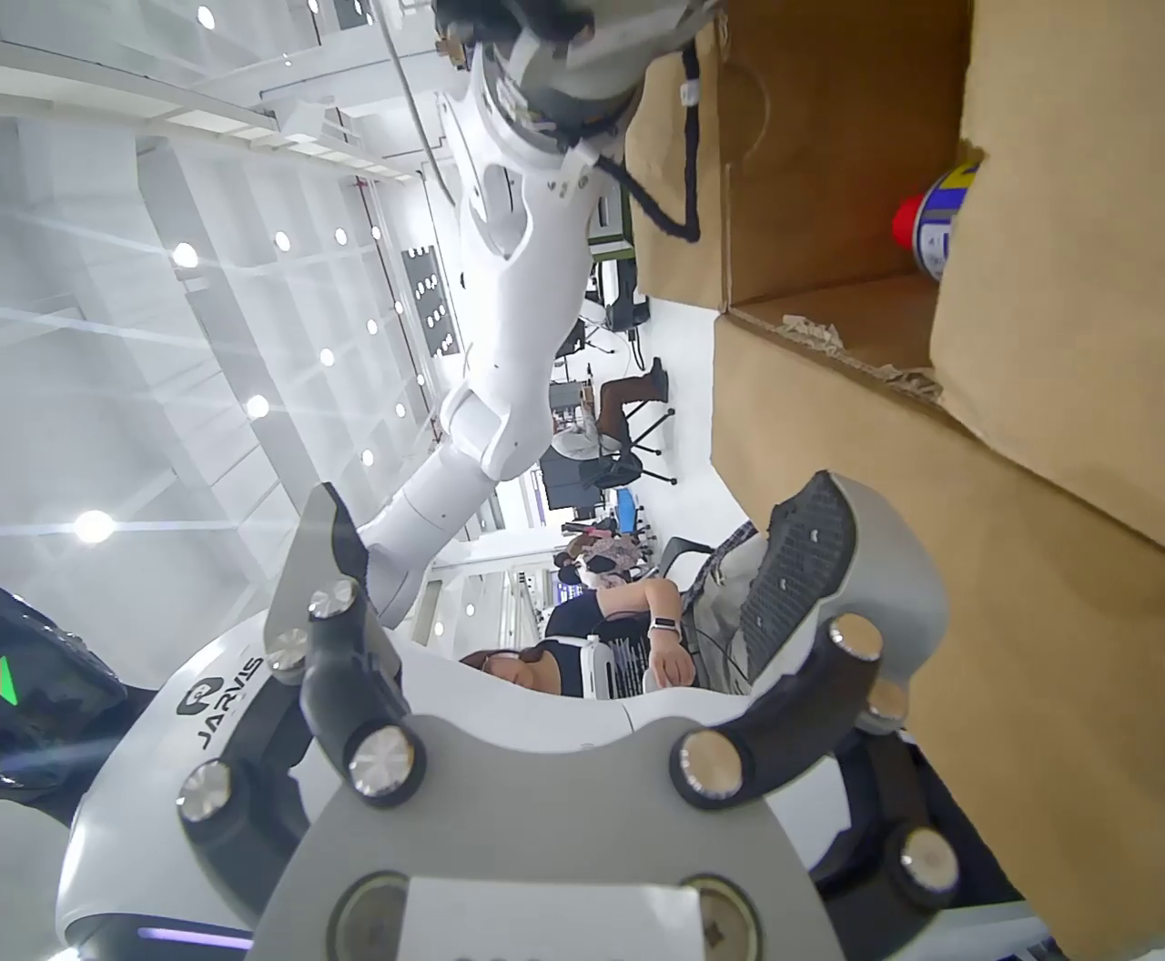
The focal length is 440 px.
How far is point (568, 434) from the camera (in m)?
3.677
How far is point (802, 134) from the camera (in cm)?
26.3
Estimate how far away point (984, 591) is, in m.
0.117
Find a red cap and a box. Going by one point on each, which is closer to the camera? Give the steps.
Red cap: pixel (904, 221), depth ~ 24.3 cm
Box: pixel (1001, 401), depth ~ 10.2 cm
Compare the depths: 10.2 < 24.3
Closer to the camera: box
